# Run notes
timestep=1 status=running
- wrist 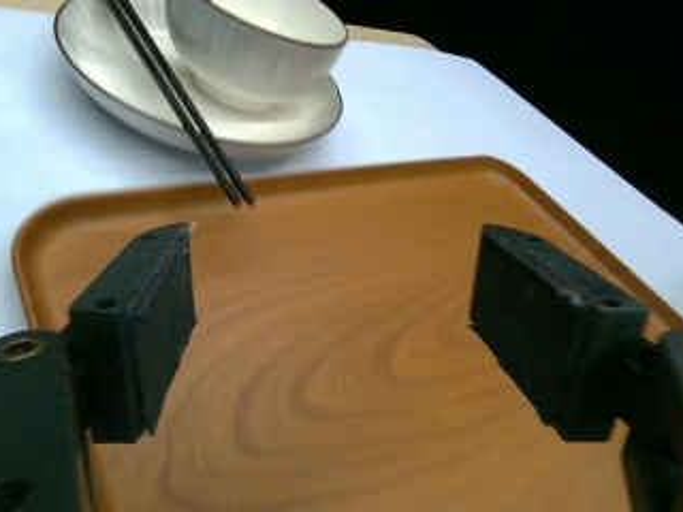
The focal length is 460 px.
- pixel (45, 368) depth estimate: 6.2 cm
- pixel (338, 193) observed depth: 29.1 cm
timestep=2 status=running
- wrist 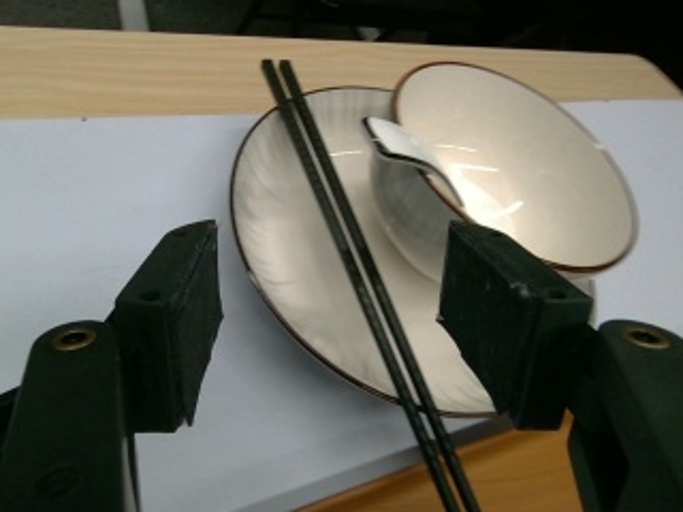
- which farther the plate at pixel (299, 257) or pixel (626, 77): pixel (626, 77)
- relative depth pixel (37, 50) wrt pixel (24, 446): 21.3 cm
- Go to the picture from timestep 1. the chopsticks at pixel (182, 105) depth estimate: 23.5 cm
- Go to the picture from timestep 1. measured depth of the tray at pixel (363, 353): 21.5 cm
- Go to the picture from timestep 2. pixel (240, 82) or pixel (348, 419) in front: pixel (348, 419)
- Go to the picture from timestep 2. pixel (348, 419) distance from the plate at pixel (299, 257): 7.4 cm
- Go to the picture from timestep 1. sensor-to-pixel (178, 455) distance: 15.2 cm
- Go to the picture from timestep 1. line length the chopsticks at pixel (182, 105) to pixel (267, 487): 18.6 cm
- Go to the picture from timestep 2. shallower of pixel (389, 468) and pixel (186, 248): pixel (186, 248)
